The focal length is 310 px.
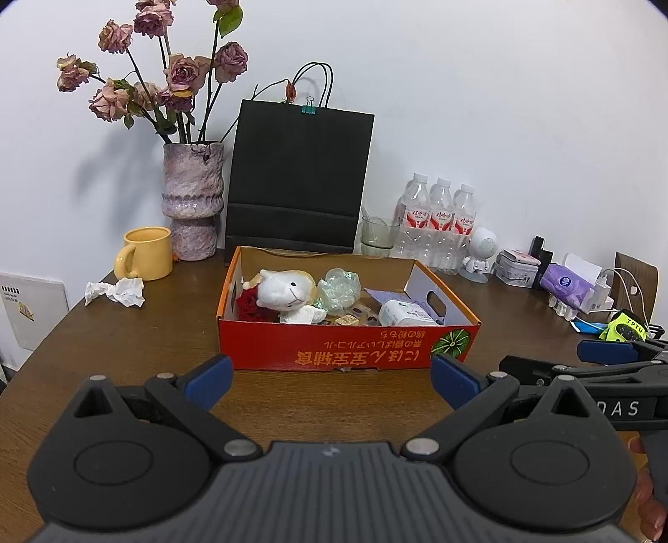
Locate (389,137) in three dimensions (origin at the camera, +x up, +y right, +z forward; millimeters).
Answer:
(319, 128, 641)

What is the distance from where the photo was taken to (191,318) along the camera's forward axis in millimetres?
425

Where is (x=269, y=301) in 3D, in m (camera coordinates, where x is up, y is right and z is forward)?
(-0.026, -0.076, 0.377)

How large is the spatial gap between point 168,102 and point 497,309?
0.736 meters

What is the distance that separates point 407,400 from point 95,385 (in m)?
0.328

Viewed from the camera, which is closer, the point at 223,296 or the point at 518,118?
the point at 223,296

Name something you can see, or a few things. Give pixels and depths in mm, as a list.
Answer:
- dried roses (185, 72): 358 mm
- black paper bag (298, 180): 558 mm

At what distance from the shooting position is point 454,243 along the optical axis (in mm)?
714

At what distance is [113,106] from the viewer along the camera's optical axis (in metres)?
0.345

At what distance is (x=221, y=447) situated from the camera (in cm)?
5.8

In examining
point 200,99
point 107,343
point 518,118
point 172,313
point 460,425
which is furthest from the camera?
point 518,118

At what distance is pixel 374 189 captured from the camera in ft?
2.267

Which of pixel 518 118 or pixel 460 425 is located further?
pixel 518 118

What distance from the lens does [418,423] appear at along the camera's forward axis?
305 millimetres

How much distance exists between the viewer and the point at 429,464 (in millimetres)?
53

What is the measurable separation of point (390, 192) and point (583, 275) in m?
0.536

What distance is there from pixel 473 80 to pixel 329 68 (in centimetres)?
34.8

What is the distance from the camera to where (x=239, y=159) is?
20.77 inches
